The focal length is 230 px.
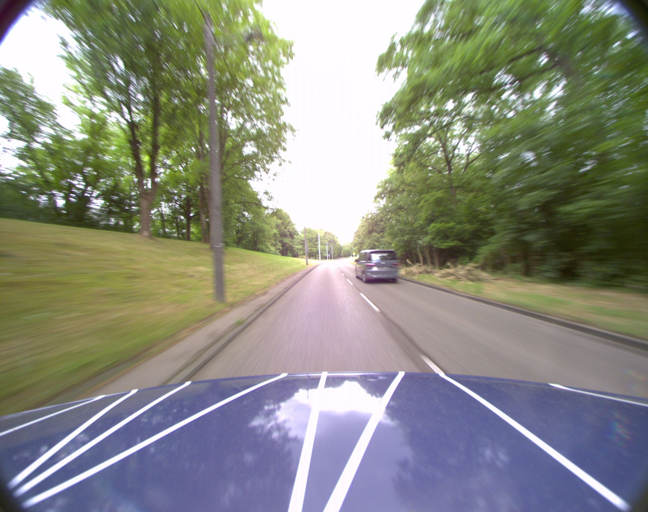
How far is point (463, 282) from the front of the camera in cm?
1014

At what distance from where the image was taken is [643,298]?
6.07 meters

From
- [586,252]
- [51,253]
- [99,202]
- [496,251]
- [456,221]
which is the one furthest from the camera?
[99,202]

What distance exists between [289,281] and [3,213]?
19.3 metres

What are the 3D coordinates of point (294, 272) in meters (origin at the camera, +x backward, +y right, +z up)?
(-21.98, -2.96, -1.37)

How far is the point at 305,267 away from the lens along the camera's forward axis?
31.3 metres

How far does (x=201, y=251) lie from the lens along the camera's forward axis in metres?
17.5

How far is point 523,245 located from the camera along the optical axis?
32.7 ft

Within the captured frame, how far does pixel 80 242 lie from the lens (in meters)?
9.33

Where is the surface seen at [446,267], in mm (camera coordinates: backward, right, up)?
(-16195, 8601, -645)

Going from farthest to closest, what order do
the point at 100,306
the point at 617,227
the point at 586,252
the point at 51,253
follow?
the point at 586,252 > the point at 51,253 > the point at 617,227 > the point at 100,306

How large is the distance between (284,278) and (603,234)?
15323 mm

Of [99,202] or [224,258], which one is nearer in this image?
[224,258]

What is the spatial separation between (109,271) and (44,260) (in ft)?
4.57

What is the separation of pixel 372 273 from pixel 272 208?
1614cm

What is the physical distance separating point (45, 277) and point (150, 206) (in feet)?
37.1

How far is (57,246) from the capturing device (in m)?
7.75

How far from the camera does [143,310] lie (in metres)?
5.69

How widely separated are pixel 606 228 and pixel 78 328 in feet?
41.7

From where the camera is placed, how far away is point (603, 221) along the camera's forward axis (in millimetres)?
6639

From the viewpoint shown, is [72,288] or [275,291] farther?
[275,291]

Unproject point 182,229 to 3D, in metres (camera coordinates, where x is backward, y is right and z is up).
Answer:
(-37.75, -23.72, 4.88)

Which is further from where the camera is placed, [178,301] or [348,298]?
[348,298]
